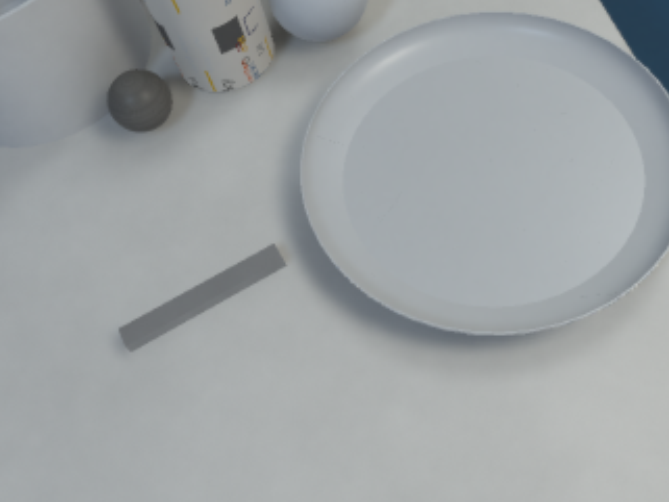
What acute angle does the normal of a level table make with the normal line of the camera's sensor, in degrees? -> 29
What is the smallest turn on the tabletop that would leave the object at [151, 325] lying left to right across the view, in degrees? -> 28
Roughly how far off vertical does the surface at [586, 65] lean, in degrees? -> 64
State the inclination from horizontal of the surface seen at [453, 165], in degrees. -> 0
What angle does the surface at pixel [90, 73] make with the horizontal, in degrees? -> 87
